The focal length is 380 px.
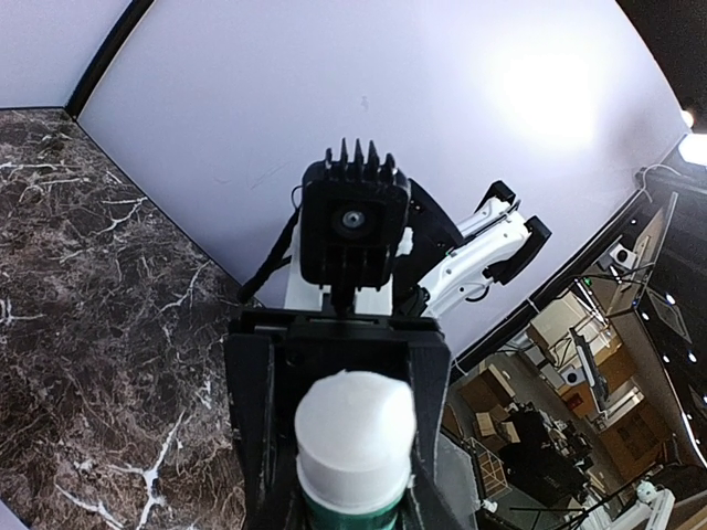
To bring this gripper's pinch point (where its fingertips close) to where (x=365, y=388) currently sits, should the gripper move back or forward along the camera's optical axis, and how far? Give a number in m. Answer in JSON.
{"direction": "back", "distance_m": 0.029}

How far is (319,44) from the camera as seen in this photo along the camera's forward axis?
59.8 centimetres

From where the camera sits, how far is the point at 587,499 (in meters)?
2.882

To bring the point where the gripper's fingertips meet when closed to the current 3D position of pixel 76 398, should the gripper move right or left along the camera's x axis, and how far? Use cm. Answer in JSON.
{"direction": "left", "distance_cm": 26.8}

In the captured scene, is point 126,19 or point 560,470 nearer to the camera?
point 126,19

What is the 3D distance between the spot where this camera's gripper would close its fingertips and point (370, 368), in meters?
0.072

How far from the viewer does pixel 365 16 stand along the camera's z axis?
0.572 metres

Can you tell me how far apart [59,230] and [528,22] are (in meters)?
0.836

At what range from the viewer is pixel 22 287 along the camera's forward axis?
0.318 metres

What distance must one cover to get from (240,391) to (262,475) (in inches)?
1.34

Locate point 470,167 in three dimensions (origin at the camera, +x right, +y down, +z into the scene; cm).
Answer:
(22.8, -17.9, 64.5)

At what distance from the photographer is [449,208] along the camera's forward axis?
67.3cm

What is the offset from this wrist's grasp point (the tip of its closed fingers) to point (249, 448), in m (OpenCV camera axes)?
(-0.034, 0.007, 0.022)

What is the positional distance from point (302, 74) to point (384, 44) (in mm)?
157

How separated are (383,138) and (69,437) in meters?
0.633

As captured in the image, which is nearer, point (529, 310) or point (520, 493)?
point (529, 310)

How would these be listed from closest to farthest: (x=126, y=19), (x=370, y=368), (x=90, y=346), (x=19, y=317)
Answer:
1. (x=370, y=368)
2. (x=19, y=317)
3. (x=90, y=346)
4. (x=126, y=19)

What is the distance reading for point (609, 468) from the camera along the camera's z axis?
359.7cm

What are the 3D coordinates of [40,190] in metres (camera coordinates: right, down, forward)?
(-0.444, -0.111, 0.423)

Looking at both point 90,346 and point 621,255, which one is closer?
point 90,346

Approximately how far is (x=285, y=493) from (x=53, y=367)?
36.5 centimetres

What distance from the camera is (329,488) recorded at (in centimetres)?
6.1

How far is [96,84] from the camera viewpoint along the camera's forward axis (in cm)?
64.8

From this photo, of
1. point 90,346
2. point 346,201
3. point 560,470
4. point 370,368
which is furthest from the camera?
point 560,470

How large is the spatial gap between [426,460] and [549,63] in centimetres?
71.6

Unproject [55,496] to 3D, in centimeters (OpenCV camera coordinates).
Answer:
(-24.2, 19.3, 21.2)

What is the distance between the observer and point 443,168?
65.1cm
